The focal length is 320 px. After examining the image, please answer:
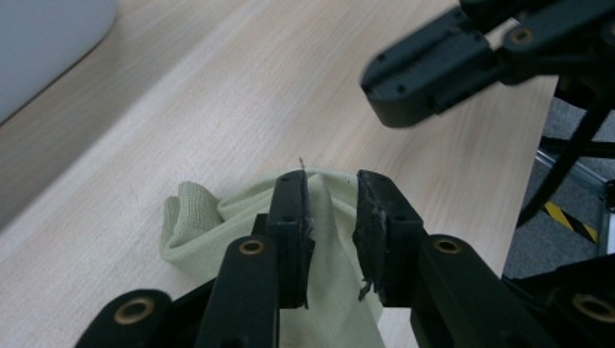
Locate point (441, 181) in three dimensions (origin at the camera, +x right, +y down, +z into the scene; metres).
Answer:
(0.076, 0.004, 0.178)

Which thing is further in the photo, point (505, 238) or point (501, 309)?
point (505, 238)

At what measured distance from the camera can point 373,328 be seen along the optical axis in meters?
0.129

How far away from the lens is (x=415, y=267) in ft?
0.233

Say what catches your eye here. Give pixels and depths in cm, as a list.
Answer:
- cloth [202,218]: 11.2 cm

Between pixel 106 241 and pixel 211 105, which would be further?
pixel 211 105

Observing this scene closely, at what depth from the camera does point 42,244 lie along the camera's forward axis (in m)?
0.124

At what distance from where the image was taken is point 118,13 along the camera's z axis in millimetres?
165

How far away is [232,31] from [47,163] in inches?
4.44

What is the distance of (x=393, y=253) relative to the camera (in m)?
0.071

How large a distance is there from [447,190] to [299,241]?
13.3 cm

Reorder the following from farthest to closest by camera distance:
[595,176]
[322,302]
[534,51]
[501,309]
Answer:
[595,176]
[322,302]
[534,51]
[501,309]

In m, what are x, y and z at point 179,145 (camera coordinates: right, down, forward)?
(-0.061, -0.014, 0.150)

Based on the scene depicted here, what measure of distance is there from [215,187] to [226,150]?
0.020m

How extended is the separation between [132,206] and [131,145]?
0.095 feet

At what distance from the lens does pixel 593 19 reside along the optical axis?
8.3 centimetres

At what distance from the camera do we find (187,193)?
0.384 feet

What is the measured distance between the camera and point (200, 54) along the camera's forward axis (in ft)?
0.555
